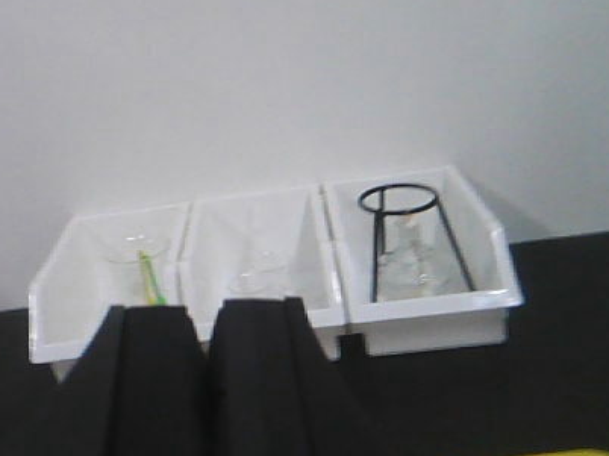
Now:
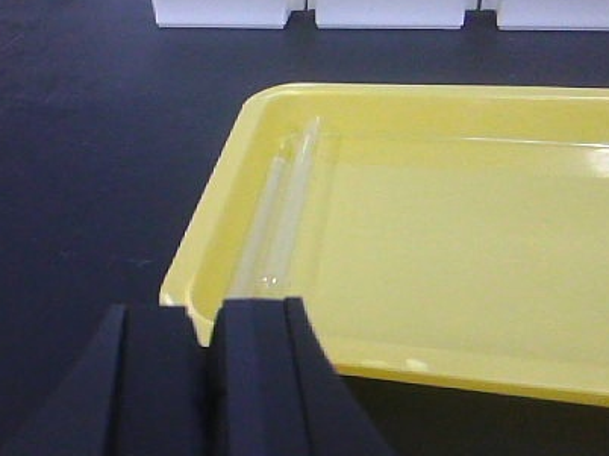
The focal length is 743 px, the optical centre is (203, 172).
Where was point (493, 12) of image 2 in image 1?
[360, 337]
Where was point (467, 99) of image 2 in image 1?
out of view
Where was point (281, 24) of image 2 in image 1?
hidden
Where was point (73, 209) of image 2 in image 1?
out of view
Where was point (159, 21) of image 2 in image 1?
hidden
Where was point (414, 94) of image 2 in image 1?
out of view
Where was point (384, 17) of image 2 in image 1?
hidden
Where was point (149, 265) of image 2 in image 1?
out of view
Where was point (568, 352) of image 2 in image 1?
out of view
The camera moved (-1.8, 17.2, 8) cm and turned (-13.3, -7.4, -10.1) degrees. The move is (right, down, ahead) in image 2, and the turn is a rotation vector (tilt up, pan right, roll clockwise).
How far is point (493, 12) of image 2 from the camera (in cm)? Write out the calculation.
In image 1: (360, 337)
Lens distortion: small
Without the rotation = (360, 337) rotated by (13.3, 7.4, 10.1) degrees = (441, 199)
Parallax in y = 199 - 12 = 187 px
Pixels from centre = 199 - 172 = 27 px
Depth = (focal length * move down - pixels from centre * move ahead) / parallax = (743 * 17.2 - 27 * 8) / 187 = (12779.6 - 216) / 187 = 12563.6 / 187 = 67.2 cm
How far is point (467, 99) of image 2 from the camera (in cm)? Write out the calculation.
In image 1: out of view, so can't triangulate
Depth by eye: about 47.7 cm
